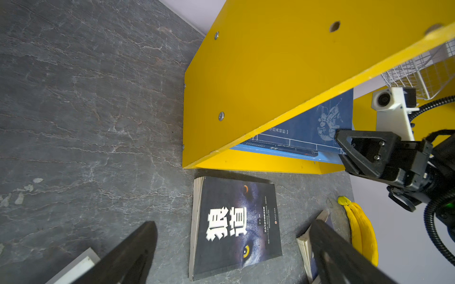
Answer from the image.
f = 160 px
Shift the hand to face the black book at pixel 236,240: how much over and up or down in millimeters?
Answer:
right: 14 millimeters, then down: 200 millimeters
Would the black book at pixel 236,240 remain out ahead of the end effector after it moves 80 millimeters forward? Yes or no?
Answer:
yes
how far is the navy book at pixel 304,135 away from the gripper tips
Report lengths in millimeters.
Answer:
169 millimeters
